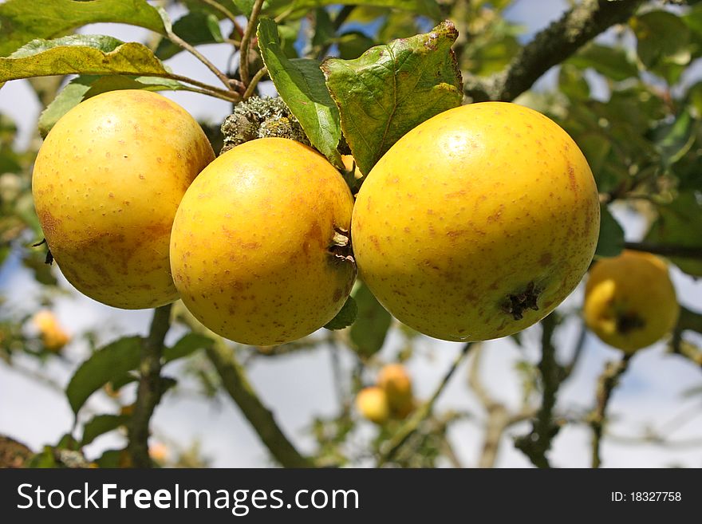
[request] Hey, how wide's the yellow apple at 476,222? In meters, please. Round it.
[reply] Approximately 0.07 m
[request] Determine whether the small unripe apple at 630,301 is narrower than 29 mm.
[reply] No
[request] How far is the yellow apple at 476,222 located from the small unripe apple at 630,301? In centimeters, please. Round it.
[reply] Approximately 36 cm
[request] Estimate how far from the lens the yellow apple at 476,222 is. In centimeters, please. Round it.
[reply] Approximately 30 cm
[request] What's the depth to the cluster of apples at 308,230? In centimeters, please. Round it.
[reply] Approximately 32 cm
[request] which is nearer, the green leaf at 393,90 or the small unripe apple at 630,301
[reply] The green leaf
